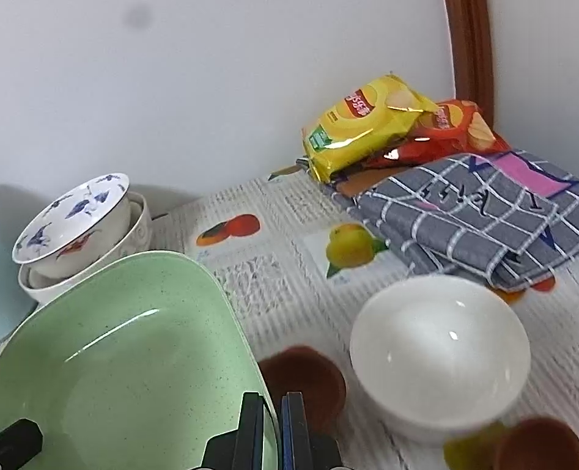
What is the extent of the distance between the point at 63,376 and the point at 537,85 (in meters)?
0.694

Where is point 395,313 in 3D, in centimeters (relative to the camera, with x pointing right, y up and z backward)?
(7.7, -5.5, -26.2)

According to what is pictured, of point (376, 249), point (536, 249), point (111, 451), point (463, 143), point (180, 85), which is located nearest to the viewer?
point (111, 451)

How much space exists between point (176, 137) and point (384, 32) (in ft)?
1.222

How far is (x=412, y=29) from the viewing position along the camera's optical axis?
55.6 centimetres

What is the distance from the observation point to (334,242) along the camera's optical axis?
403 millimetres

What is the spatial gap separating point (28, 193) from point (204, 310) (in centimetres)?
48.7

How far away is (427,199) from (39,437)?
1.277 feet

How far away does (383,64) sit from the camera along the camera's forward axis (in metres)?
0.576

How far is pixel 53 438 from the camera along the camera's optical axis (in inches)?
5.34

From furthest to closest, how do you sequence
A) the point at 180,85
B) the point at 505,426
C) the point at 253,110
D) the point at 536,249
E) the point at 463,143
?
the point at 253,110 → the point at 180,85 → the point at 463,143 → the point at 536,249 → the point at 505,426

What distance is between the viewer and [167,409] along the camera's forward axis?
13.8 centimetres

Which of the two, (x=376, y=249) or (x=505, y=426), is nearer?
(x=505, y=426)

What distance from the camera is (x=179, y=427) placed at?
5.19 inches

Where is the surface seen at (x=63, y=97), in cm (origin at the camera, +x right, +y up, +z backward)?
(-30.7, 21.0, -43.8)

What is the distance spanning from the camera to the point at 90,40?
1.368 feet

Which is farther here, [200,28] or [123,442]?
[200,28]

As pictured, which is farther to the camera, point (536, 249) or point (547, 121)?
point (547, 121)

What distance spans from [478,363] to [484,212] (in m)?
0.180

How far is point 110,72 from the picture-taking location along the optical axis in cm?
45.0

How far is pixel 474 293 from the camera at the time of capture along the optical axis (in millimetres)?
250

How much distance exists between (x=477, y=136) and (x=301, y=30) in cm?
29.1

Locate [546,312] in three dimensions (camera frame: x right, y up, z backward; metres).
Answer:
(0.233, -0.058, -0.279)
